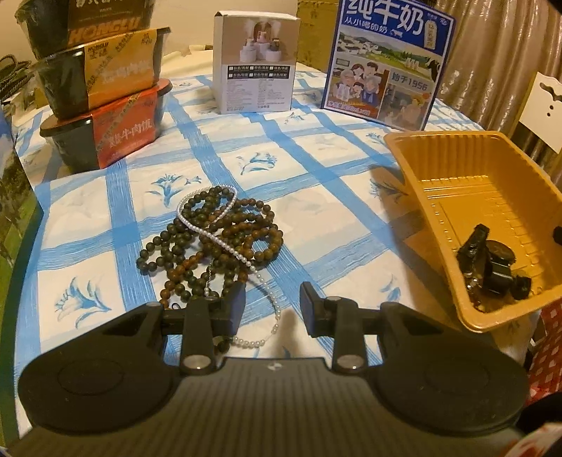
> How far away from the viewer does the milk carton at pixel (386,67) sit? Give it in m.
Approx. 0.406 metres
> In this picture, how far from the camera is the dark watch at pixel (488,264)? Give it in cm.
Approx. 19.2 centimetres
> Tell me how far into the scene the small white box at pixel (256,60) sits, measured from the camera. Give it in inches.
Approx. 14.9 inches
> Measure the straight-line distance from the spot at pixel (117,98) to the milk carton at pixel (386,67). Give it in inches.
Approx. 18.3 inches
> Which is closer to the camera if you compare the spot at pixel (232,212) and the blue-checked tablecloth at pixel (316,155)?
The spot at pixel (232,212)
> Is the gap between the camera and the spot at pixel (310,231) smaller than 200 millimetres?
No
